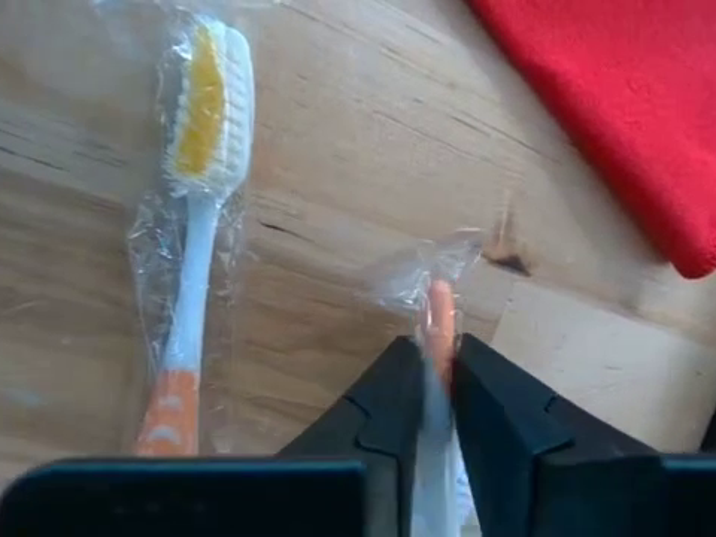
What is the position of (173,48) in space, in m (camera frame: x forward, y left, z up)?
(0.092, 0.034, 0.041)

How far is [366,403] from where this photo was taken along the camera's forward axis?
0.071 m

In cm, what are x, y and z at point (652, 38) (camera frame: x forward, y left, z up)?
(11.1, -7.2, 5.6)

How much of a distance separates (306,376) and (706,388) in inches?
4.89

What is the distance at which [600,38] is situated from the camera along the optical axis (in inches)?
4.24

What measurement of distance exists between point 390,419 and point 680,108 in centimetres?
10.9

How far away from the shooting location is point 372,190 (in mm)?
106

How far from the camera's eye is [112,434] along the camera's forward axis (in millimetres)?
102

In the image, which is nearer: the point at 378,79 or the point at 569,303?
the point at 378,79

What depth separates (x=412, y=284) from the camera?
0.367ft

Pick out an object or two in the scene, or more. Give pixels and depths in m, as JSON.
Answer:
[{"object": "orange-tipped toothbrush", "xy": [439, 316], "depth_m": 0.108}]

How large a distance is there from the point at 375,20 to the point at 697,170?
8.9 cm

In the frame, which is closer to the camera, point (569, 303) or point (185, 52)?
point (185, 52)

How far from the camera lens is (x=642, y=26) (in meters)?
0.110

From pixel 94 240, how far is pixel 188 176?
0.079 ft

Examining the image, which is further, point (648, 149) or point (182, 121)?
point (648, 149)

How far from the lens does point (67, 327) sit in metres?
0.097

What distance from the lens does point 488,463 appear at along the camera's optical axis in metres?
0.077
